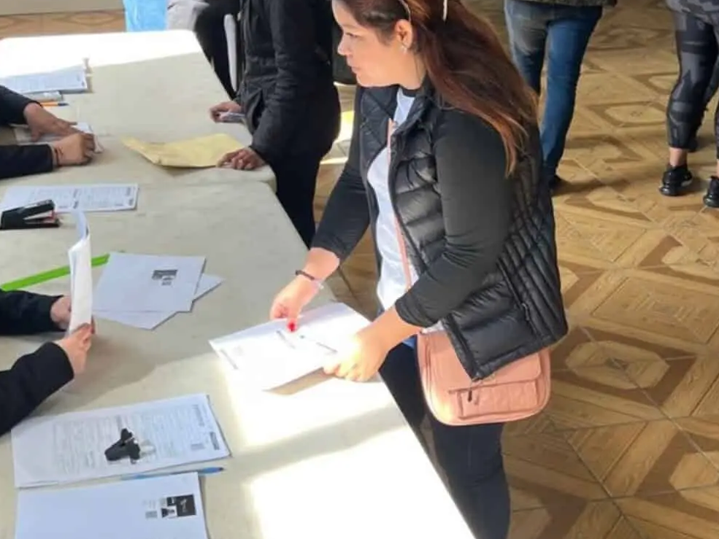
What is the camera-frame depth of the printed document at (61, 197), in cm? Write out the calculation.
Edges: (1, 200), (138, 198)
Physical size parallel to the image plane: about 30.6 cm
Size in pixels = sqrt((138 - 1)^2 + (200 - 198)^2) = 137 px
Focal length: about 1160 px
Depth = focal length * physical size / size in pixels = 1160 * 30.6 / 137 = 259.1 cm
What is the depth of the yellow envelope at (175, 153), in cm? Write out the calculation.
Edges: (127, 148), (241, 142)
Physical size parallel to the image plane: about 28.2 cm
Size in pixels = sqrt((241 - 127)^2 + (148 - 142)^2) = 114 px
Depth = focal length * physical size / size in pixels = 1160 * 28.2 / 114 = 286.9 cm
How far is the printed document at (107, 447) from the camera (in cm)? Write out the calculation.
Edges: (12, 460), (220, 428)
Physical size parallel to the image plane: about 30.1 cm
Size in pixels = sqrt((220 - 12)^2 + (460 - 428)^2) = 210 px
Depth = focal length * physical size / size in pixels = 1160 * 30.1 / 210 = 166.3 cm
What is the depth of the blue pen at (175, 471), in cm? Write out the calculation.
Edges: (121, 479), (225, 469)
Physical size parallel to the image plane: about 14.3 cm
Size in pixels = sqrt((225 - 121)^2 + (479 - 469)^2) = 104 px
Depth = focal length * physical size / size in pixels = 1160 * 14.3 / 104 = 159.5 cm
